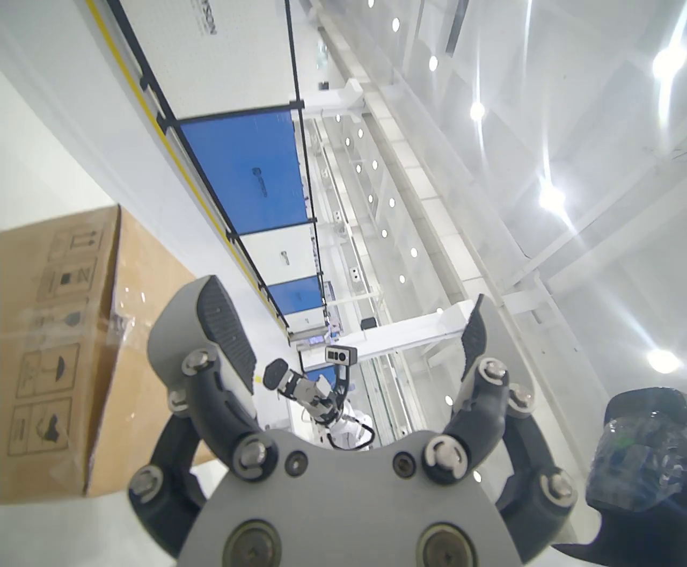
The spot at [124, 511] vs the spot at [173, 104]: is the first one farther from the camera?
No
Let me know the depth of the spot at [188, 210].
2.23 meters
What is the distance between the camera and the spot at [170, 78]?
1.74 meters
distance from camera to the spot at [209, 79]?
1.81 meters
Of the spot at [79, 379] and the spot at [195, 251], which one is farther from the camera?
The spot at [195, 251]
